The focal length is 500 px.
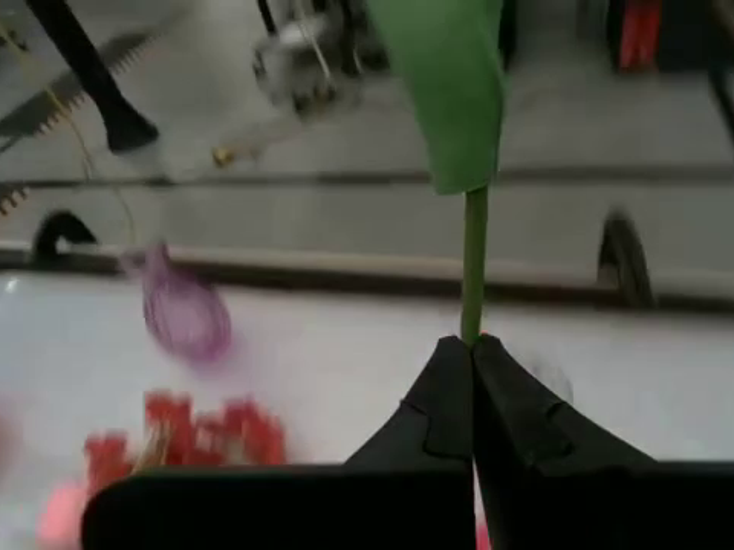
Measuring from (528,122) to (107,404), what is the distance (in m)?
2.051

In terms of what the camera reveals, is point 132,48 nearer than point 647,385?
No

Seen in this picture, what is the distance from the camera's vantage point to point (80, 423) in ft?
1.377

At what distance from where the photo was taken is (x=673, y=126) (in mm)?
1868

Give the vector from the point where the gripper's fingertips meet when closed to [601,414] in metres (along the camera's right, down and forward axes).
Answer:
(0.136, 0.076, 0.211)

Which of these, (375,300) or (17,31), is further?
(17,31)

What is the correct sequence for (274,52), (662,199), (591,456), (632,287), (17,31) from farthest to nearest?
1. (17,31)
2. (274,52)
3. (662,199)
4. (632,287)
5. (591,456)

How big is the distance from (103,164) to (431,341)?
8.999 ft

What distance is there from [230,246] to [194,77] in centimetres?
182.3

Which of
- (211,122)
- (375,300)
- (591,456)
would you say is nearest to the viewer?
(591,456)

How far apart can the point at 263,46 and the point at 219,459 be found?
325.6 centimetres

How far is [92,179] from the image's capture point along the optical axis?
2.581 metres

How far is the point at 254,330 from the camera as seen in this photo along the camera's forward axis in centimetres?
44.9

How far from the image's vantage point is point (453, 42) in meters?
0.085

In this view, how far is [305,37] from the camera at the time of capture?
9.680ft

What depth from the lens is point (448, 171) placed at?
0.096 metres

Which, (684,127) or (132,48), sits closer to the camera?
(684,127)

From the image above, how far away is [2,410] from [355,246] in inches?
54.49

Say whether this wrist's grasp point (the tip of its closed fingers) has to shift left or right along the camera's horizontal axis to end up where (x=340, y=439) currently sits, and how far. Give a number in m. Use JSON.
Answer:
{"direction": "left", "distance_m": 0.041}

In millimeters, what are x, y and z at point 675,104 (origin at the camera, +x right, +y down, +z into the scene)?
(1309, -728, 1963)

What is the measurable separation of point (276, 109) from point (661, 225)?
2009 mm

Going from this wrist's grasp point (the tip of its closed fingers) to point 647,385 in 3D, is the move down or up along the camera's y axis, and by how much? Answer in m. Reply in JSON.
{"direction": "down", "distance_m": 0.058}

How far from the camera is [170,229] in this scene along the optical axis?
2.121m

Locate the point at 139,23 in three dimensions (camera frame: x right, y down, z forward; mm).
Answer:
(-1819, -2032, 4194)

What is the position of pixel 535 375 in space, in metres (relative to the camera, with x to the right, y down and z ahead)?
(0.124, 0.073, 0.351)

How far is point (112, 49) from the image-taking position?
3.910 m

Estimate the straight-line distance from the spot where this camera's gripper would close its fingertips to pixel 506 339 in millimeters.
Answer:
286
